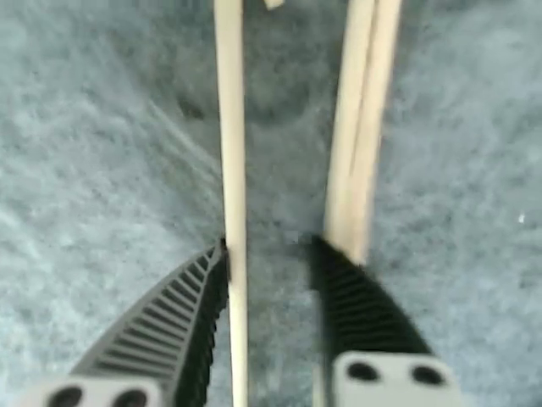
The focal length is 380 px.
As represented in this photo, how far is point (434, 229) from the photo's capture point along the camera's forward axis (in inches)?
4.77

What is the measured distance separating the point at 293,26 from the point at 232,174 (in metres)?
0.042

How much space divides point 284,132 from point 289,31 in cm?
2.5

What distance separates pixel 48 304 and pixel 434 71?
151 mm

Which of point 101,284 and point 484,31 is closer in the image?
point 484,31

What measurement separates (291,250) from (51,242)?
0.262 feet

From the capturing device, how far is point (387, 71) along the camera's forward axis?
0.095m

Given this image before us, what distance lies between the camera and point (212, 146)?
10.7 centimetres

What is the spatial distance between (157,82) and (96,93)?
1.6 cm

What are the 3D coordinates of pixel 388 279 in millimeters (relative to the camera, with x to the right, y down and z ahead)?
(43, 26, 133)

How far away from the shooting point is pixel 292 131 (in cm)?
10.5

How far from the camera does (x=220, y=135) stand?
0.344 feet

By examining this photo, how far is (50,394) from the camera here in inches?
2.78

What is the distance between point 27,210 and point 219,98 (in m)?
0.072

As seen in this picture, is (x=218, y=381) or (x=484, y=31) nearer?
(x=484, y=31)

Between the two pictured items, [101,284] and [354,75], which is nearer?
[354,75]

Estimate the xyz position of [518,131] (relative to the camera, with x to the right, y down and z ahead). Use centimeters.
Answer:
(6.8, -1.9, 10.3)

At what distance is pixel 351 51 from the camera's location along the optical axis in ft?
0.305

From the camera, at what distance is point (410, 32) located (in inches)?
3.55

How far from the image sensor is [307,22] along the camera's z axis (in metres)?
0.090

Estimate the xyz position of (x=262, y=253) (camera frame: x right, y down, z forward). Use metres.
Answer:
(0.000, 0.017, 0.129)
